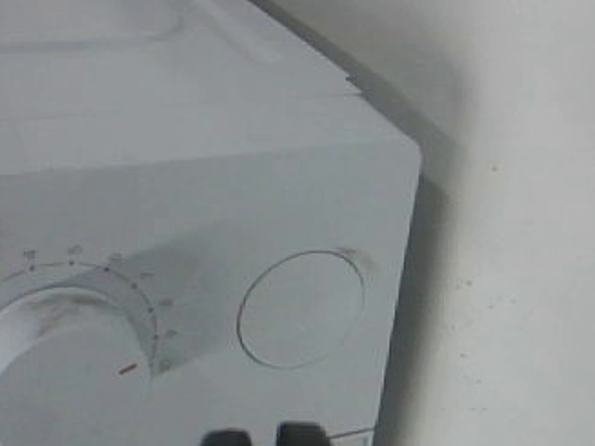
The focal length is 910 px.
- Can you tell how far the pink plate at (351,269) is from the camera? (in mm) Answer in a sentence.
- I don't see any pink plate in this image.
